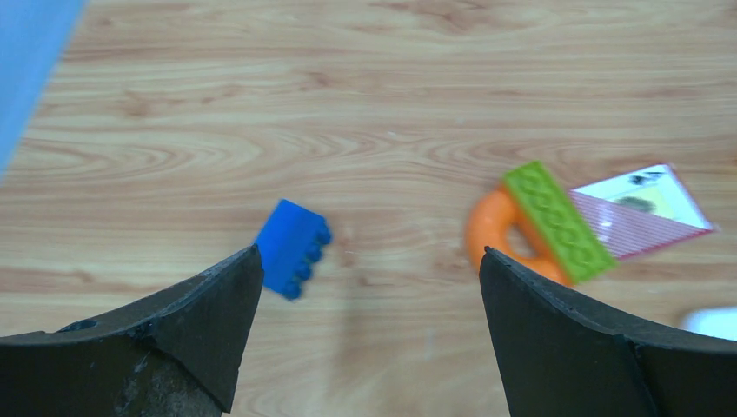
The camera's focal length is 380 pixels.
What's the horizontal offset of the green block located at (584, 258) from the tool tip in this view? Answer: 14.8 centimeters right
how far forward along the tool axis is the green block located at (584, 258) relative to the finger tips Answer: 5.9 centimeters
